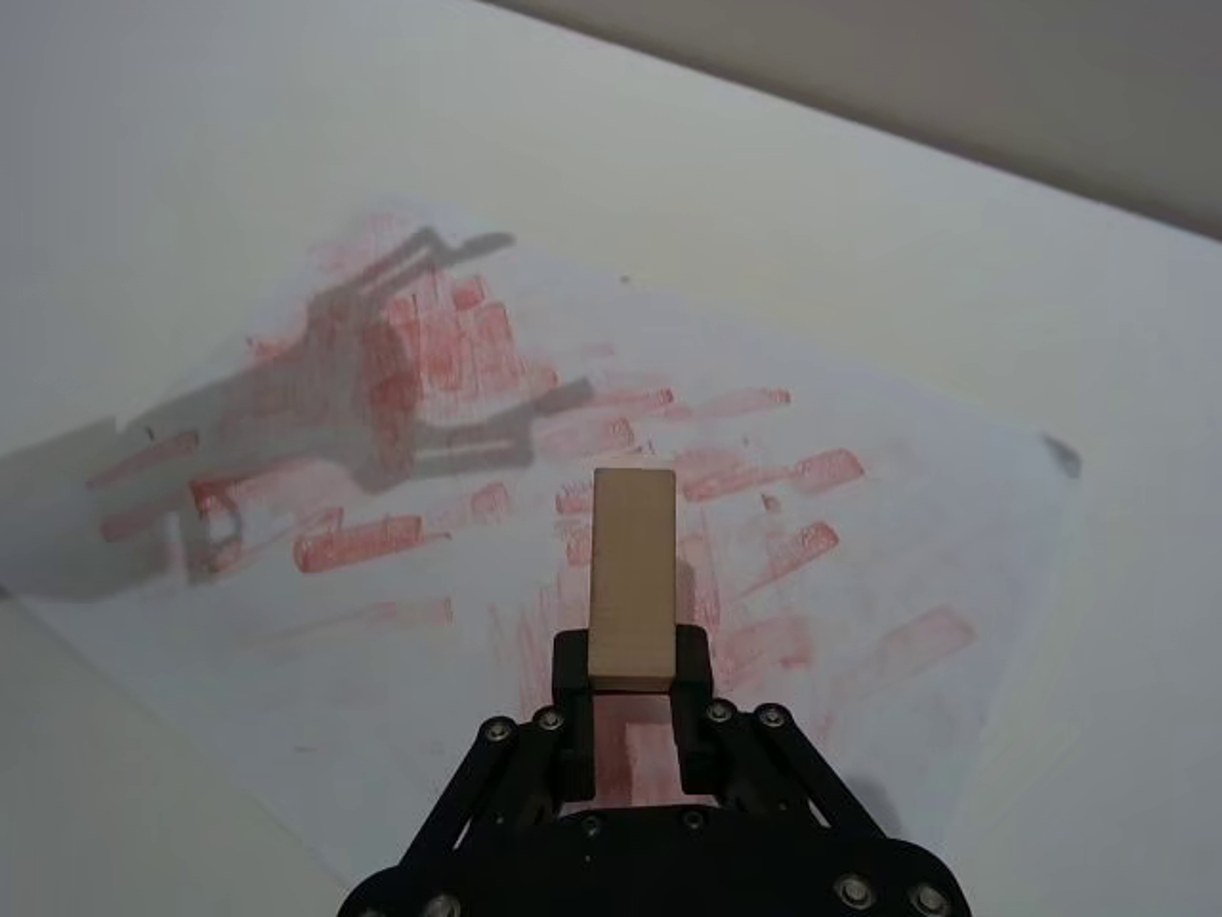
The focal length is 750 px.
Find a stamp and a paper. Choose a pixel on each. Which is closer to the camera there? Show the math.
Stamp: pixel (634, 572), depth ≈ 16.4 cm
Paper: pixel (917, 518), depth ≈ 21.7 cm
Comparison: 16.4 < 21.7
Closer: stamp
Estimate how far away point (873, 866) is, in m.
0.10
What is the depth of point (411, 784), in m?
0.20
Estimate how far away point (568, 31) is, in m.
0.36
